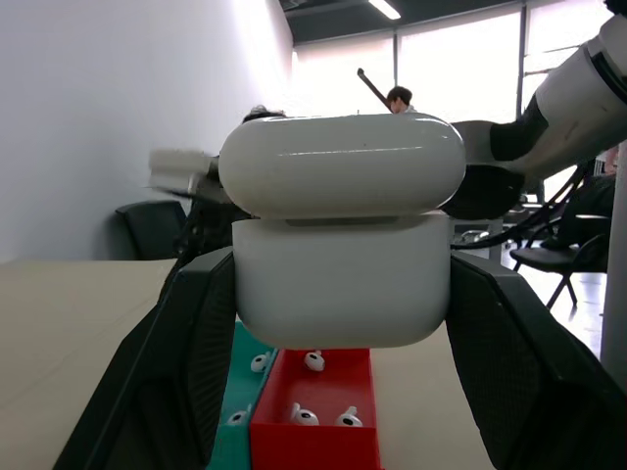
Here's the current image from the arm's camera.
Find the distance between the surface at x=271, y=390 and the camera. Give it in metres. 0.265 metres
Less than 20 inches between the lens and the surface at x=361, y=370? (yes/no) Yes
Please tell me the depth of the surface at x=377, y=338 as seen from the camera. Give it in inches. 3.4 inches
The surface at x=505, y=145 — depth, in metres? 0.299 metres
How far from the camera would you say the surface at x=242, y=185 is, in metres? 0.079 metres
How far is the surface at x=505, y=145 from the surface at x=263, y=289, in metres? 0.281 metres
